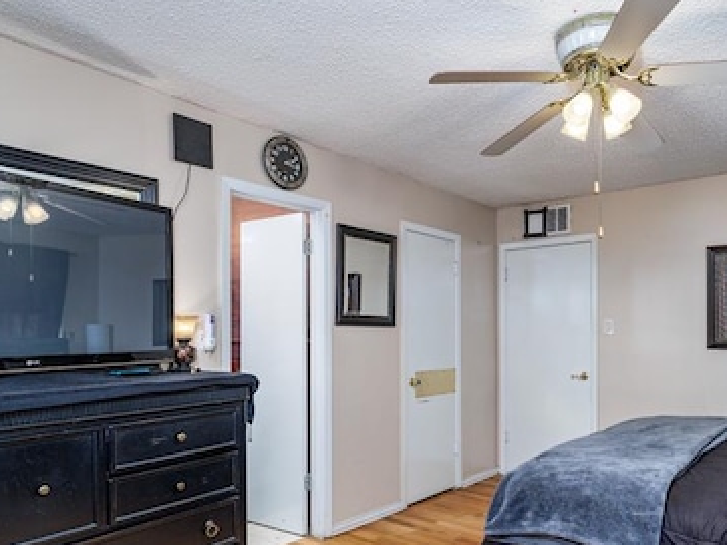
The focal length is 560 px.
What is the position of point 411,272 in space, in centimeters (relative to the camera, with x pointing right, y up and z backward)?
(38, -1, -410)

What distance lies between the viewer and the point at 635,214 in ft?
13.3

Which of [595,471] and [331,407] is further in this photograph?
[331,407]

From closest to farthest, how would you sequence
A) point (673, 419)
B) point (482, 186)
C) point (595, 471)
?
point (595, 471), point (673, 419), point (482, 186)

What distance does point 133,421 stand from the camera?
2.21 metres

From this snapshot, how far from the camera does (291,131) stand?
337cm

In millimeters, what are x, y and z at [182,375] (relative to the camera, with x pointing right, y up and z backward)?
(-728, -443, -2482)

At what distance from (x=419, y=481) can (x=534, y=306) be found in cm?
173

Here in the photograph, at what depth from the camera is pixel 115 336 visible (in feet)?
8.21

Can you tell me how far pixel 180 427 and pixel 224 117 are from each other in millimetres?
1632

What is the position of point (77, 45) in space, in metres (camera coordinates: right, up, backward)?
(-1.07, 0.86, -2.53)

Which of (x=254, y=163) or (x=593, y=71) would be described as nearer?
(x=593, y=71)

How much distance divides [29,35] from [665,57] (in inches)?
97.1

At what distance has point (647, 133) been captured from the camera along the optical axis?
7.67 ft

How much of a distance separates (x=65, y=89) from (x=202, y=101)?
576mm

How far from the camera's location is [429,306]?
4220mm

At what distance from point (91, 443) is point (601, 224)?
364 centimetres

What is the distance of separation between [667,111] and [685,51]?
599 mm

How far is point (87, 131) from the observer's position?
2693 mm

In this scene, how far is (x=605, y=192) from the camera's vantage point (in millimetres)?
4247

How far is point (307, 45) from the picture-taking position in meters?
2.36

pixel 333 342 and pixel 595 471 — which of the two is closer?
pixel 595 471

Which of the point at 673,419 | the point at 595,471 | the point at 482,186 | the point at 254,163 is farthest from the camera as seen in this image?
the point at 482,186
